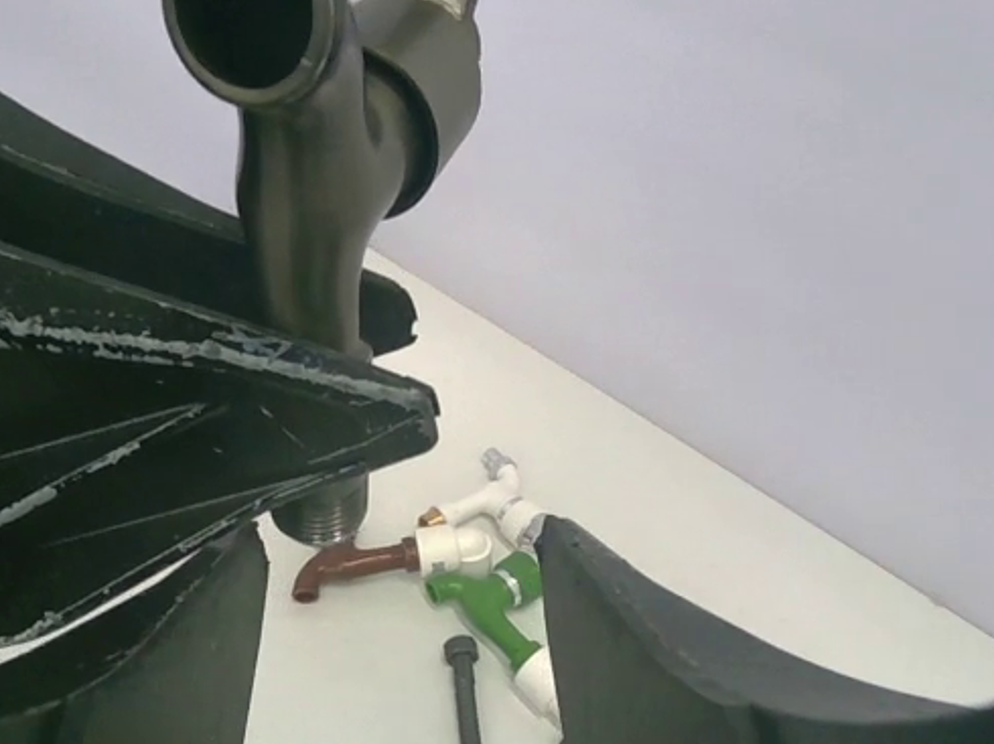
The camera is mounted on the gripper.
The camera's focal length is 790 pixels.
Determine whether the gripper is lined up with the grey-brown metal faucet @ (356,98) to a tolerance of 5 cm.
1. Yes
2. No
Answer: 2.
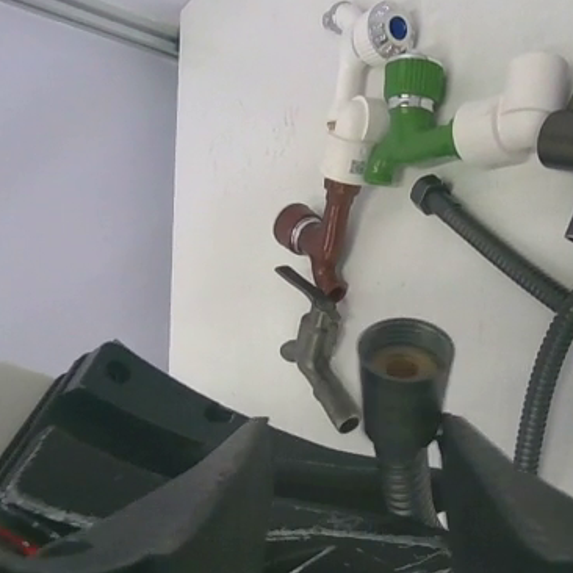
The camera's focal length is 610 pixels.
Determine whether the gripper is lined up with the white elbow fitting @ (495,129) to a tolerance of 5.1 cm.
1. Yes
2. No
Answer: 2.
